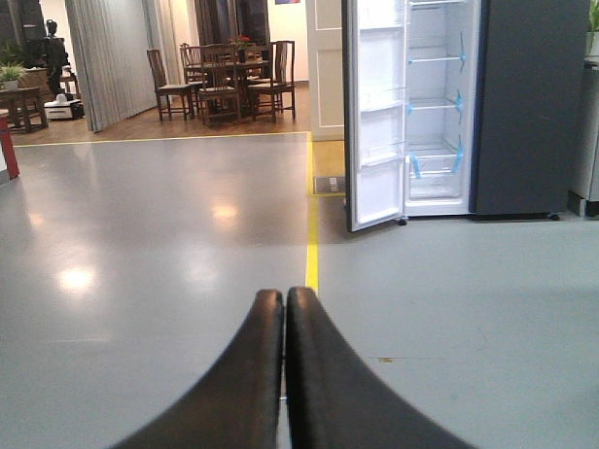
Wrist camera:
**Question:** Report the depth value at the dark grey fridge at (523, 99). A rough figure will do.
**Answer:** ~8ft

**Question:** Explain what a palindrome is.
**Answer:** A palindrome is a word or phrase that reads the same forwards and backwards, such as "level".

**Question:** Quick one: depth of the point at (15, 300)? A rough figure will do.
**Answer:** ~7ft

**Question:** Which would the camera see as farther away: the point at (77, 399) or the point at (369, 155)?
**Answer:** The point at (369, 155)

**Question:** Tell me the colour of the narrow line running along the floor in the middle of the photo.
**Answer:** The narrow line on the floor is yellow.

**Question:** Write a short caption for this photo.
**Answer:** Open, empty fridge in a spacious room

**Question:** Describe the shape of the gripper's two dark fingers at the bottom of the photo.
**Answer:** Long and tapering to narrow tips

